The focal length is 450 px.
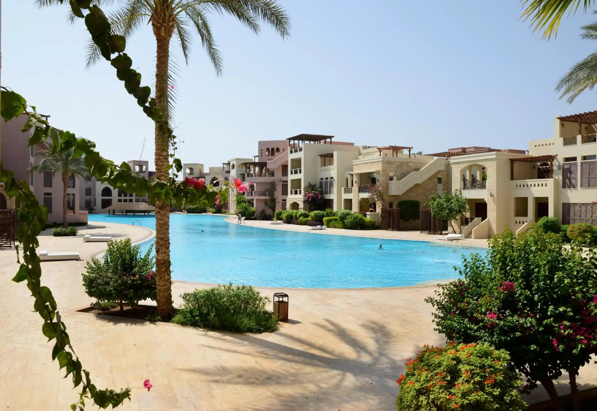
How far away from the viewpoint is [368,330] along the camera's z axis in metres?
9.33

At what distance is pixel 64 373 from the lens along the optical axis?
6.67 meters

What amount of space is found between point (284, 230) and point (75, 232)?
17084 mm

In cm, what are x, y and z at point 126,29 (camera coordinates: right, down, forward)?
(-459, -469, 1198)

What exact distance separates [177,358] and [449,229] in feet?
104

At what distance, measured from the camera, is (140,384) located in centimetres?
616

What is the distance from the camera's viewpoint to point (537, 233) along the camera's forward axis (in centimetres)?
592

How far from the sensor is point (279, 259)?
24109 mm

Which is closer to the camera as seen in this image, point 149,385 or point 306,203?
point 149,385

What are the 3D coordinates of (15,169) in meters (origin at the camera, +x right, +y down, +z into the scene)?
(-22.06, -2.82, 35.09)

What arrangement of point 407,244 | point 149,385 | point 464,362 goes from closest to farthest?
point 149,385 < point 464,362 < point 407,244

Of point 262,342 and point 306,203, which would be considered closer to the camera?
point 262,342

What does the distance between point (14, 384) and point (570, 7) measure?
787 centimetres

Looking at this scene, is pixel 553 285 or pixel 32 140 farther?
pixel 553 285

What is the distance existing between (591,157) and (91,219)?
6155 centimetres

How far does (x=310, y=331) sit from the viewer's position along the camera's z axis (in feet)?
29.9

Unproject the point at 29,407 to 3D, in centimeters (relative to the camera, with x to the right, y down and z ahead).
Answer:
(-327, 246, 546)

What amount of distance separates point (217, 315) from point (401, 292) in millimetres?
6334

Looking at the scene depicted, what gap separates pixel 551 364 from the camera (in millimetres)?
5281

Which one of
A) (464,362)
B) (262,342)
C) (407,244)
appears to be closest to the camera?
(464,362)

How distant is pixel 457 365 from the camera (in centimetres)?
470

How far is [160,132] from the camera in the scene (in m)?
2.34

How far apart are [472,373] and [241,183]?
3007mm
